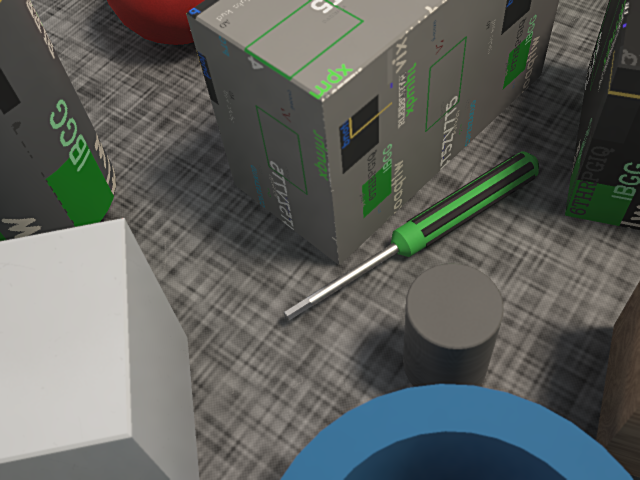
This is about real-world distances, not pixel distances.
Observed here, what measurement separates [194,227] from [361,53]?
0.374 ft

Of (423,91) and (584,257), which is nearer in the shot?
(423,91)

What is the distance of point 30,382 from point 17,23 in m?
0.112

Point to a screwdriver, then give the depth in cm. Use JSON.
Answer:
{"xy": [439, 220], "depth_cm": 27.0}

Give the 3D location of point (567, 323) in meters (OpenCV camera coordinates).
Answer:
(0.088, 0.030, 0.256)

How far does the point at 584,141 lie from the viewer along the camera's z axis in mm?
266

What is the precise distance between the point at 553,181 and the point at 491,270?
0.050m

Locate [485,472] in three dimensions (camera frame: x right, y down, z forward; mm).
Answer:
(49, 69, 213)

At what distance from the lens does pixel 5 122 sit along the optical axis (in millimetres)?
229

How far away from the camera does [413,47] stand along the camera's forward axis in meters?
0.223

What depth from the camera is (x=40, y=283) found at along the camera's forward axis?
189mm

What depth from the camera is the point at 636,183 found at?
254 millimetres

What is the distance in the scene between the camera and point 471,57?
0.258m

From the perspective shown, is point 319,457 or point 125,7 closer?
point 319,457

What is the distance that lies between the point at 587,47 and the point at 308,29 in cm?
17.1

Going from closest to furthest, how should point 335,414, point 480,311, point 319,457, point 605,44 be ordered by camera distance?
point 319,457, point 480,311, point 335,414, point 605,44

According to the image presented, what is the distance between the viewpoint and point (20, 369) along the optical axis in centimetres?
17.6

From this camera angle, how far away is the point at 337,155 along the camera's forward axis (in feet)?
0.740
